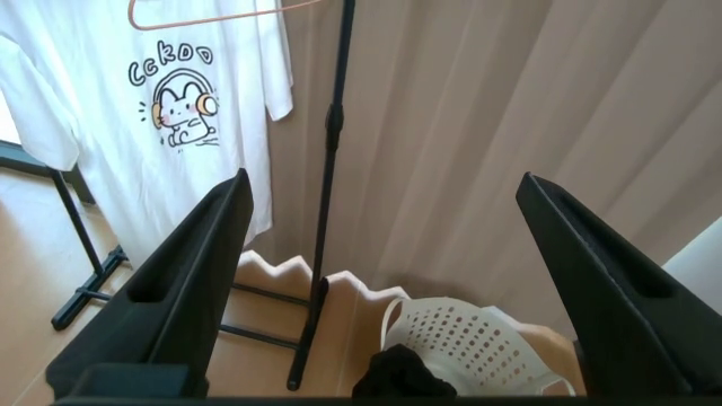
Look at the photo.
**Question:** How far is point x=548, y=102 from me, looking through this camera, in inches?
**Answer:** 31.7in

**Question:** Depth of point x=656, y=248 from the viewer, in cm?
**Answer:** 104.0cm

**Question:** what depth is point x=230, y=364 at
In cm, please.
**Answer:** 113.4cm

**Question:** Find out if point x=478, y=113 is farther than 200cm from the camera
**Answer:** No

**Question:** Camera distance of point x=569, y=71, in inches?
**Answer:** 29.7in

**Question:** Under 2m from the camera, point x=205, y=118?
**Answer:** Yes

